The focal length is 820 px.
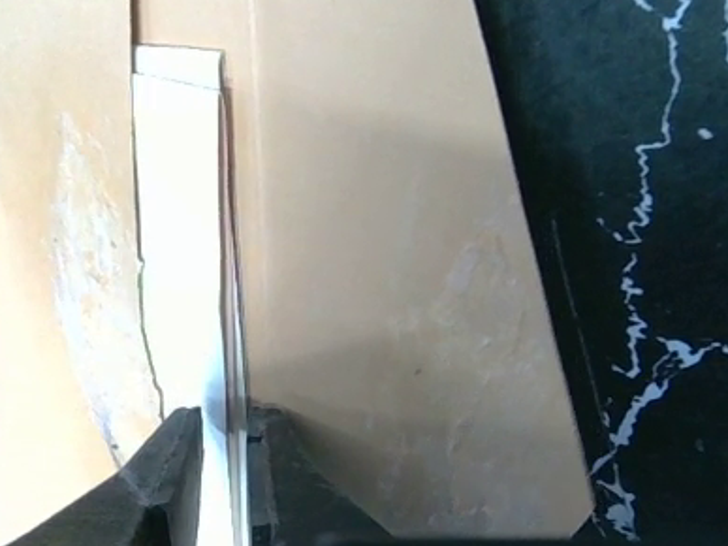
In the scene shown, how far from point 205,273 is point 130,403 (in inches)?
1.70

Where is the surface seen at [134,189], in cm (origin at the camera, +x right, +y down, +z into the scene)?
(-4.0, -1.5, 14.1)

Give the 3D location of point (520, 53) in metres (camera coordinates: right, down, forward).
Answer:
(0.018, -0.026, 0.103)

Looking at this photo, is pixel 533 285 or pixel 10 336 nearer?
pixel 533 285

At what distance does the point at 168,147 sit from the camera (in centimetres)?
13.3

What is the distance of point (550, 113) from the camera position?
104 millimetres

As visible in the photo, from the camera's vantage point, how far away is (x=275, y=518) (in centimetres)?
9.0

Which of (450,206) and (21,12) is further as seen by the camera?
(21,12)

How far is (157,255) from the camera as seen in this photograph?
0.472 ft

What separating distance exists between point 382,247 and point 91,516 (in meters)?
0.056

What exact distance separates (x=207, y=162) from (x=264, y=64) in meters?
0.020

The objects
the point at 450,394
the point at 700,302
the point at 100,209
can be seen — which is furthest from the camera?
the point at 100,209

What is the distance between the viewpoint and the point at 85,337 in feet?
0.539

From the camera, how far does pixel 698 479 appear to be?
11.2 cm

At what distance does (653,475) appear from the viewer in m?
0.115

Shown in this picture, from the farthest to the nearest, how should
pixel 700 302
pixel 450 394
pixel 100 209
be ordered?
1. pixel 100 209
2. pixel 450 394
3. pixel 700 302

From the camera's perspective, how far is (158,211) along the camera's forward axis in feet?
0.459

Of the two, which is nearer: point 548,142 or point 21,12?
point 548,142

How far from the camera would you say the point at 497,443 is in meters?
0.123

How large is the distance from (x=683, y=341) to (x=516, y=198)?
1.07 inches

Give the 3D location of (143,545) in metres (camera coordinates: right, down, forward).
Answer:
(-0.023, 0.029, 0.083)

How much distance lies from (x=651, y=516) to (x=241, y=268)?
2.85 inches

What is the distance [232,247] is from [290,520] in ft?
0.189
